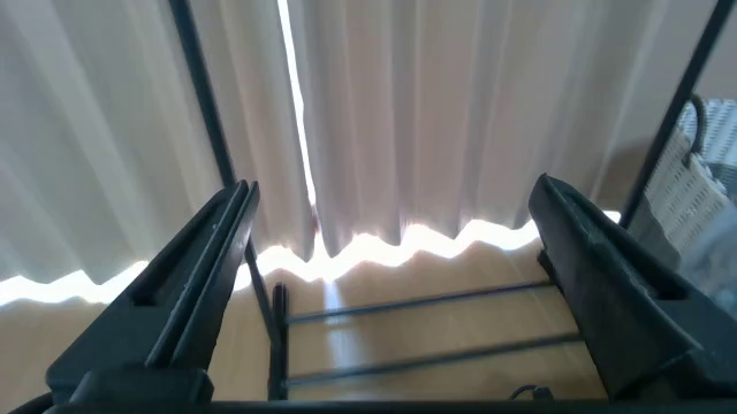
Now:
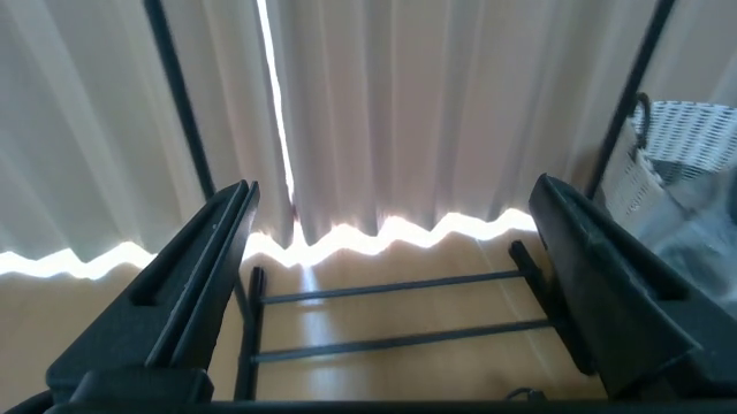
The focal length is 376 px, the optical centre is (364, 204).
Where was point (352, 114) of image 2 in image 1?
[376, 122]
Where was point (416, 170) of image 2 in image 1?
[440, 178]
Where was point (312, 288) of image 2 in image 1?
[337, 304]
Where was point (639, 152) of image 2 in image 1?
[694, 157]
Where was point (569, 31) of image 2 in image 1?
[602, 30]
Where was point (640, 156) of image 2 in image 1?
[696, 162]
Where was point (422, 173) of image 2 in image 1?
[446, 181]
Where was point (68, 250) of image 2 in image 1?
[80, 271]
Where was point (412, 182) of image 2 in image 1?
[436, 190]
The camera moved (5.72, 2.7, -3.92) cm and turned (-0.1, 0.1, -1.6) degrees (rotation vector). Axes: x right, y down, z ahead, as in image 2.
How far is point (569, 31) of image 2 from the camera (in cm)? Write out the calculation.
Match in image 1: (602, 30)
Lens distortion: small
Corrected for the turn = (602, 30) rotated by (0.1, -0.1, 1.6) degrees = (606, 36)
Parallax in x = 606 - 569 = 37 px
Pixels from centre = 606 - 364 = 242 px
Depth = (focal length · move right - pixels from centre · move ahead) / parallax = (376 · 5.72 - 242 · (-3.92)) / 37 = (2150.72 - (-948.64)) / 37 = 3099.36 / 37 = 83.8 cm
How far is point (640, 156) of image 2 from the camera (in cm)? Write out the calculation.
Match in image 1: (696, 162)
Lens distortion: small
Corrected for the turn = (696, 162) rotated by (0.1, -0.1, 1.6) degrees = (696, 171)
Parallax in x = 696 - 640 = 56 px
Pixels from centre = 696 - 364 = 332 px
Depth = (focal length · move right - pixels from centre · move ahead) / parallax = (376 · 5.72 - 332 · (-3.92)) / 56 = (2150.72 - (-1301.44)) / 56 = 3452.16 / 56 = 61.6 cm
